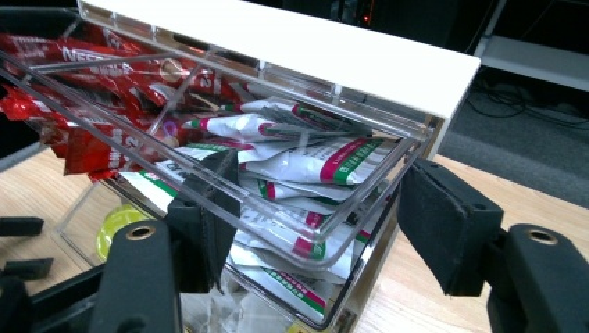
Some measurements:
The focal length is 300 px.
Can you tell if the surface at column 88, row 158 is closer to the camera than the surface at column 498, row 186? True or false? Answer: True
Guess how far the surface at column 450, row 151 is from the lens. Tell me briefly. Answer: 146.1 centimeters or so.
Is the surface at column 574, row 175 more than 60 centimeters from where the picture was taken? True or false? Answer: True
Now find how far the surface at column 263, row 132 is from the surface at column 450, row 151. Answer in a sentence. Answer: I get 152.9 centimeters.
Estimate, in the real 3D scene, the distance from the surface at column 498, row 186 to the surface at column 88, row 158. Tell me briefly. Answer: approx 47.8 centimeters
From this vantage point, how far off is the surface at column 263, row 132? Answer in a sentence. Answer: The camera is 14.6 centimeters from the surface at column 263, row 132.
